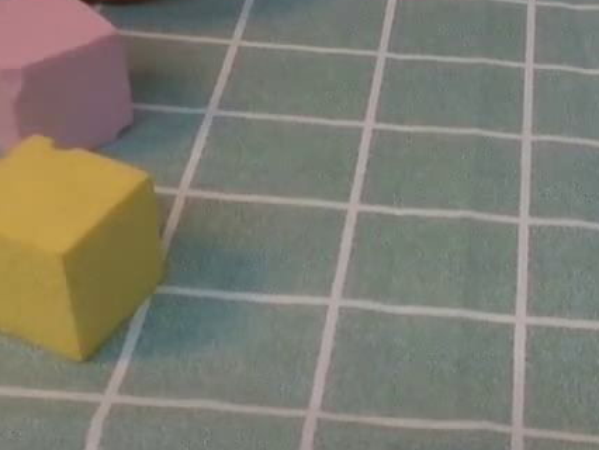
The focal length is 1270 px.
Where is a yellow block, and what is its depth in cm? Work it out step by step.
Pixel: (54, 245)
Edge pixels: (15, 337), (88, 153)
Size in the image = √((88 − 15)² + (337 − 153)²) = 198 px
Actual size ≈ 4.8 cm
Depth = focal length × actual size ÷ size in the image = 1270 × 4.8 ÷ 198 = 30.8 cm
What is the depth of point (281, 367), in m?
0.310
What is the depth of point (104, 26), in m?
0.352
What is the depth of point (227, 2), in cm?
43.2
